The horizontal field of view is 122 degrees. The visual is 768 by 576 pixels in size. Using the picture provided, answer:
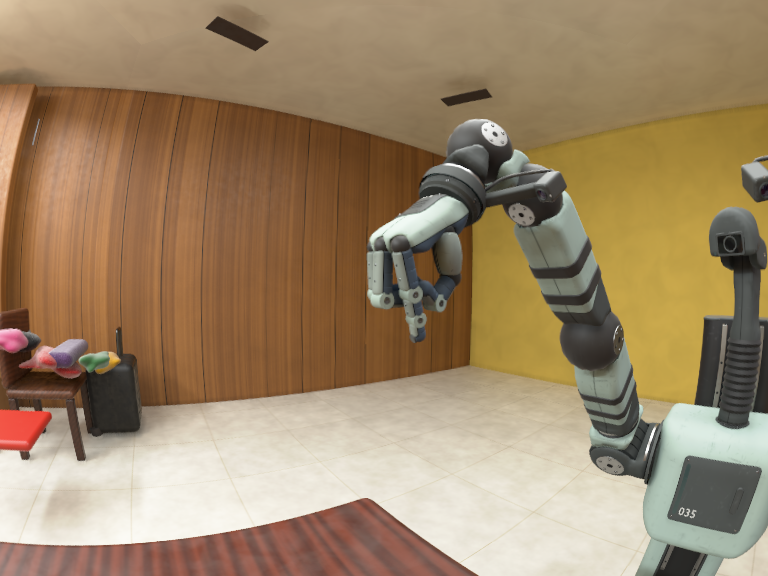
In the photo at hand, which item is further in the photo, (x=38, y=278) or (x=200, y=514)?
(x=38, y=278)

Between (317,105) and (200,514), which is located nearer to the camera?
(200,514)

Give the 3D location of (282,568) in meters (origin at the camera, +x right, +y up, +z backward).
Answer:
(-0.129, -0.357, -0.348)

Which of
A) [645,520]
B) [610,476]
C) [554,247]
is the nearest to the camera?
[554,247]

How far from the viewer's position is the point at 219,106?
3.04 meters

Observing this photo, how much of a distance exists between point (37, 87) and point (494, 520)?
4927 mm

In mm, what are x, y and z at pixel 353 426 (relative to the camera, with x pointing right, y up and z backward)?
(-249, -1129, -2781)

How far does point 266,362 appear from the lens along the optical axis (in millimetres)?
3420

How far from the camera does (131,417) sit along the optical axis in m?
2.10

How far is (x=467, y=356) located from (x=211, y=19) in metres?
5.01

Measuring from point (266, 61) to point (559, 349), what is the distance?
4.32 metres

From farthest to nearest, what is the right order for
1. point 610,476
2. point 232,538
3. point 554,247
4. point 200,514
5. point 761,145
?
1. point 761,145
2. point 610,476
3. point 200,514
4. point 232,538
5. point 554,247

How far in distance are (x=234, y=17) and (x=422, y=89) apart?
181.7cm

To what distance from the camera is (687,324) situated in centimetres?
268.0

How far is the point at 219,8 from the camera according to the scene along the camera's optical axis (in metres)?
1.73

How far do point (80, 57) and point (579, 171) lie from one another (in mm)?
5235

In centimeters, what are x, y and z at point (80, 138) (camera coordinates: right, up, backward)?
(-277.5, 136.7, -226.0)

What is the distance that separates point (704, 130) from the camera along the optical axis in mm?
2378

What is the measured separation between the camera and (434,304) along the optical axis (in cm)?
28.4

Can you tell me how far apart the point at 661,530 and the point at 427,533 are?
4.168ft

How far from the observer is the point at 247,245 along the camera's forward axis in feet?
10.83

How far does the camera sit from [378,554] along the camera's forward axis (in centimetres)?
39.3
